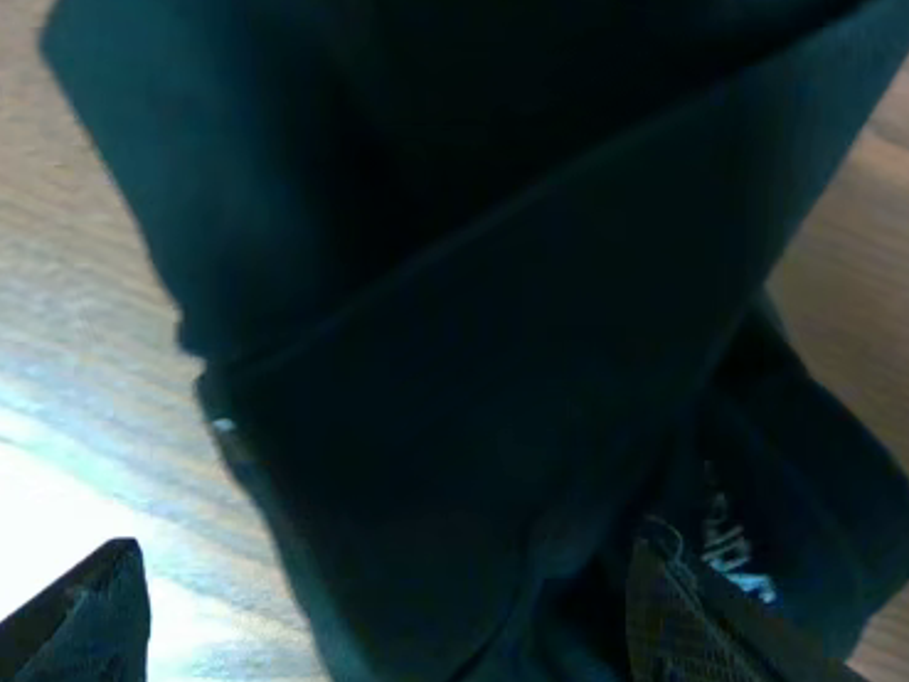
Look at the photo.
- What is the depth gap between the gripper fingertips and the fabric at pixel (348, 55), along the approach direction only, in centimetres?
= 10.4
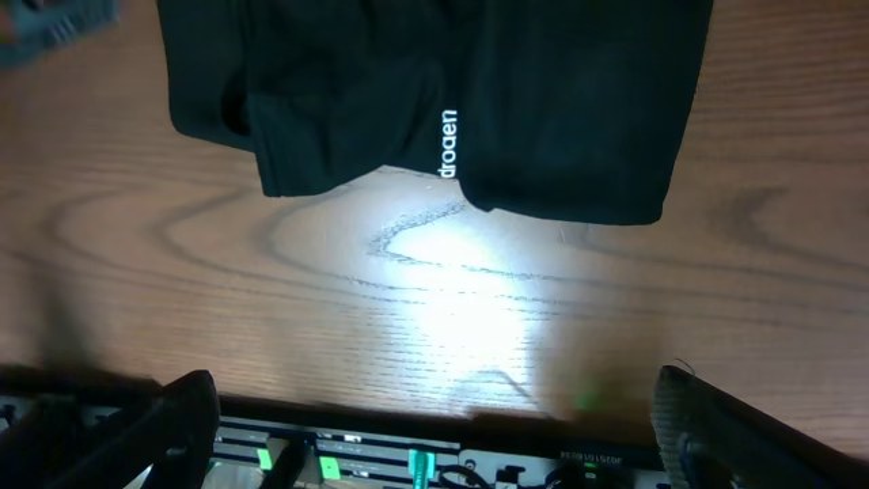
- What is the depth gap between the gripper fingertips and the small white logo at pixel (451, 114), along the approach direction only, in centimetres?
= 19.7
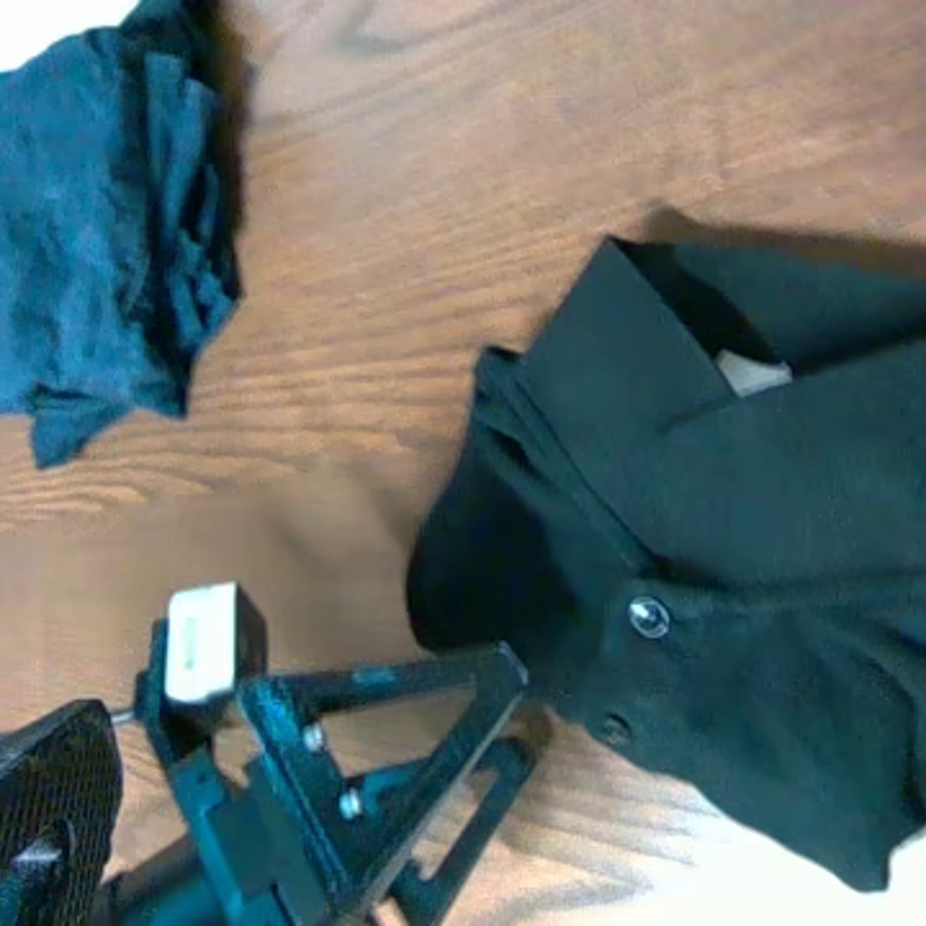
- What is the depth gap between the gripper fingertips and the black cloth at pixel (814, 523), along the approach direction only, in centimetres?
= 13.0
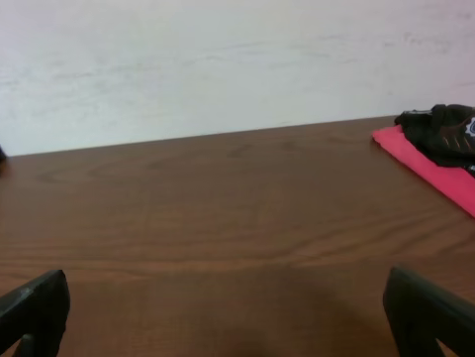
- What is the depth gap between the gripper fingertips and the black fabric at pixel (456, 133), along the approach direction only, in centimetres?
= 32.3
